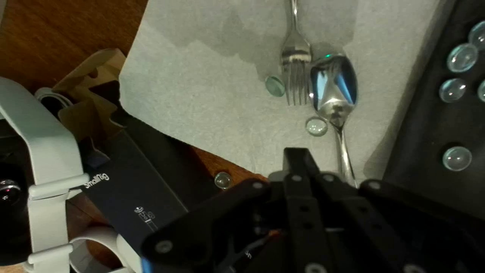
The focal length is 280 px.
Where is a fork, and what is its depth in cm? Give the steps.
Pixel: (295, 54)
Opposite edges: (282, 52), (310, 52)
Size in pixels = 310 - 282 = 28 px
True size ≈ 2.3 cm
Distance = focal length × true size / size in pixels = 280 × 2.3 / 28 = 23.0 cm
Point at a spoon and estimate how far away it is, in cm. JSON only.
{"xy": [332, 73], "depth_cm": 21.1}
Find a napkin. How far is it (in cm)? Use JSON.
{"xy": [204, 54], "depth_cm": 25.2}
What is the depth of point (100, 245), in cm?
37.1
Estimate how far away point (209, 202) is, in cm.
10.8
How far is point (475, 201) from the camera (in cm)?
24.7
